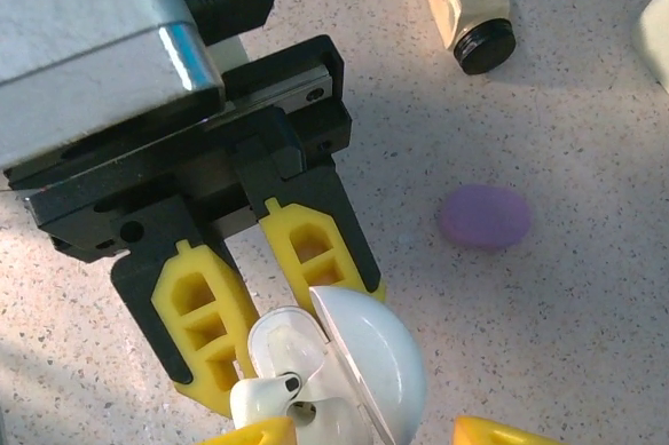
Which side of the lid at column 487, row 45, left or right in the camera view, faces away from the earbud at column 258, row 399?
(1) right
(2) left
(1) right

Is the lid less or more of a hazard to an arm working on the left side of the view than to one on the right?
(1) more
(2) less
(2) less

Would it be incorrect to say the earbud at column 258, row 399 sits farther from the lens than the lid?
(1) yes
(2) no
(1) yes

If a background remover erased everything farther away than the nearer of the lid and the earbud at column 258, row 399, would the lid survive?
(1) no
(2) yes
(1) no

